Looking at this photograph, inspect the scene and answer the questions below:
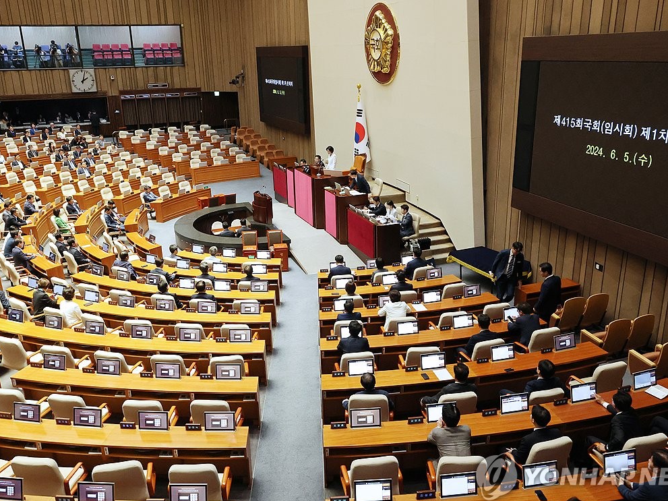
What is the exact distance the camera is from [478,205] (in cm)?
1111

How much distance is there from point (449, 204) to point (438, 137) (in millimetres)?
1380

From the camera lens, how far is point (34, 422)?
5.51m

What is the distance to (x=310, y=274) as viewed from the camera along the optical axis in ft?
38.1

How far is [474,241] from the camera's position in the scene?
11.3m

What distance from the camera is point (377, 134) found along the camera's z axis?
14509 mm

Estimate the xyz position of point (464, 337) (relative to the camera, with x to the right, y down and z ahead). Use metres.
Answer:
(1.59, 1.06, 7.14)

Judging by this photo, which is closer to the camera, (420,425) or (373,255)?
(420,425)

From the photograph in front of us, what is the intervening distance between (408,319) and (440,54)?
6.28 m

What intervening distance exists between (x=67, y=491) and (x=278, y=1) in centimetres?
1857

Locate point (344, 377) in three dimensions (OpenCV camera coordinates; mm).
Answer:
(114, 1354, 6233)

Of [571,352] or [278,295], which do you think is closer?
[571,352]

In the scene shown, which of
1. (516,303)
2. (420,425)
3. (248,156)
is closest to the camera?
(420,425)

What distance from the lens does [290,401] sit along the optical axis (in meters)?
6.99

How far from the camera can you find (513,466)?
15.5ft

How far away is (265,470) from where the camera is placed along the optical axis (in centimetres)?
574

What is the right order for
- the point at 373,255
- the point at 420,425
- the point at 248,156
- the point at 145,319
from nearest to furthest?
the point at 420,425 → the point at 145,319 → the point at 373,255 → the point at 248,156

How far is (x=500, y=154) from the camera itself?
1053 cm

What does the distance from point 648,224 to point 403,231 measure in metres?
5.31

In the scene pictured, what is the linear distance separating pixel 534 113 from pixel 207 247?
7.32 metres

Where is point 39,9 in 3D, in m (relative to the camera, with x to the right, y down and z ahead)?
(-12.10, -9.89, 23.64)

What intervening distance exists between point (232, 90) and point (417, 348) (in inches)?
889

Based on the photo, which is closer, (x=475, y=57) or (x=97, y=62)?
(x=475, y=57)
